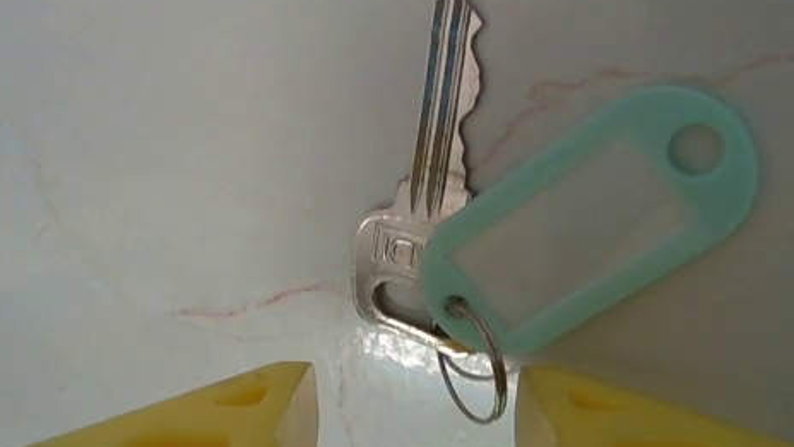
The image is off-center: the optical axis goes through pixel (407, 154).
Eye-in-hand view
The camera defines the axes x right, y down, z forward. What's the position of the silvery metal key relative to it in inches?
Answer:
(-0.1, 0.5, 4.2)
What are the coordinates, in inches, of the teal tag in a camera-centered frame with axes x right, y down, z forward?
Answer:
(1.2, 0.2, 3.4)
